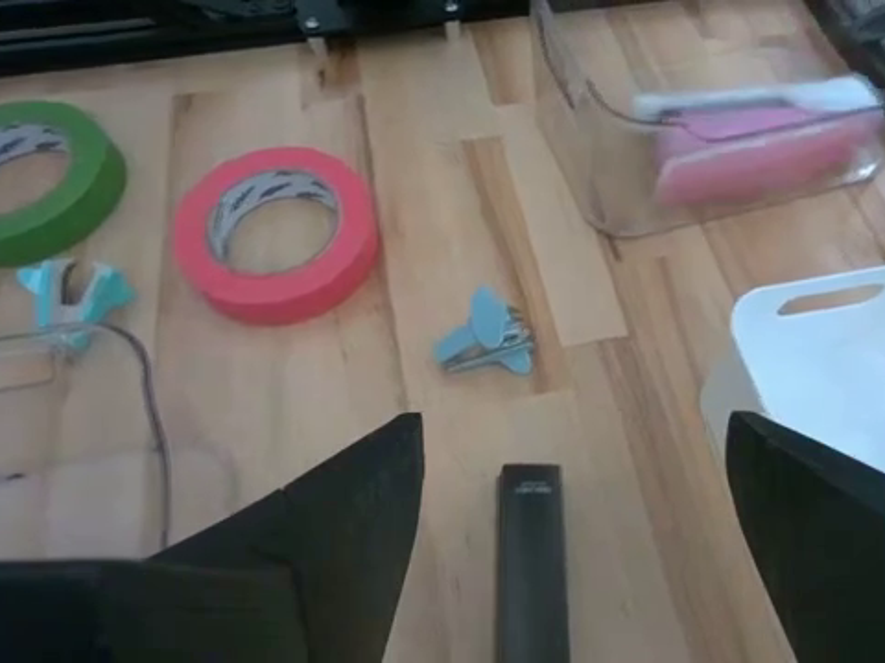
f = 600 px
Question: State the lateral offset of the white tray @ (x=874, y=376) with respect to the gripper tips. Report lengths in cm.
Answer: Right 19.4 cm.

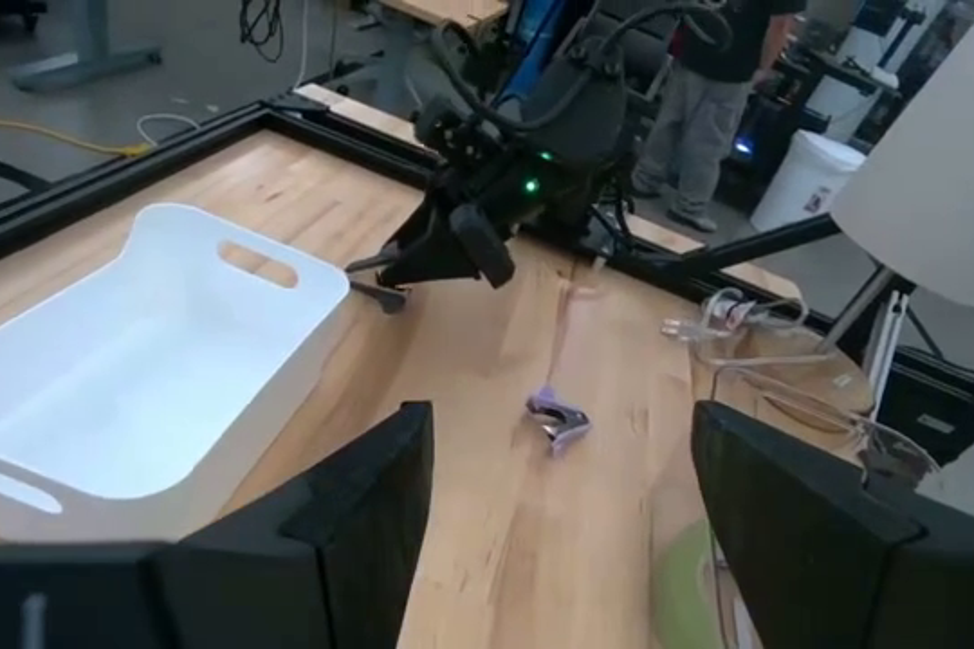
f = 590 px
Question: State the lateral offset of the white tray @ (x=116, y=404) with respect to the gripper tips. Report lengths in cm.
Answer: Left 24.5 cm.

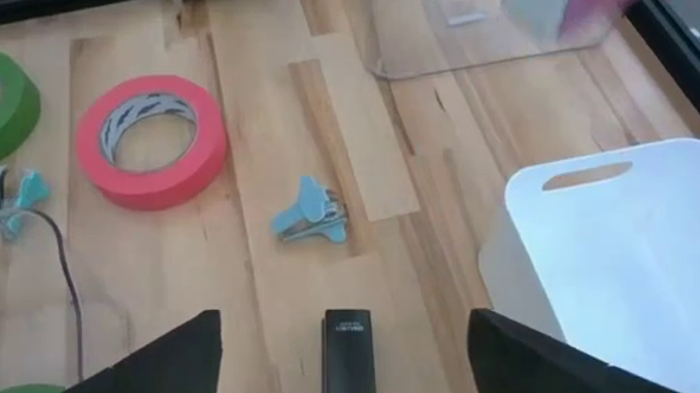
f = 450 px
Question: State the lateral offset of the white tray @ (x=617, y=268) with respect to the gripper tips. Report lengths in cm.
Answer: Right 21.0 cm.

